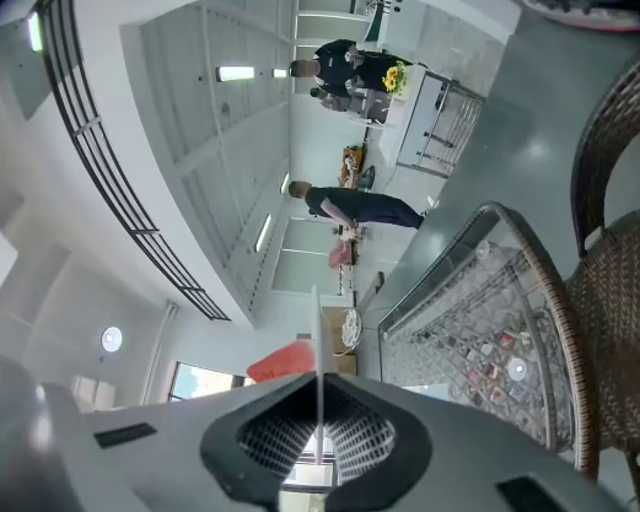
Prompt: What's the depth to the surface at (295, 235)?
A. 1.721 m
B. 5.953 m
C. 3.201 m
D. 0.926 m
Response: B. 5.953 m

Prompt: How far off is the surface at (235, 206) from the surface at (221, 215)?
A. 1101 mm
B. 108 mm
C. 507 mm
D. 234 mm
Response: C. 507 mm

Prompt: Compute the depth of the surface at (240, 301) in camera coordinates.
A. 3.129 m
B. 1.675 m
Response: A. 3.129 m

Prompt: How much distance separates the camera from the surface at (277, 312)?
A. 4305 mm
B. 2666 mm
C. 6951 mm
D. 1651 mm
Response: A. 4305 mm

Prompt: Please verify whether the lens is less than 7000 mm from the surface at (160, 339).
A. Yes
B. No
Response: A. Yes

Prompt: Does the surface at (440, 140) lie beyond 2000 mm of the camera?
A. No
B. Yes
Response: A. No

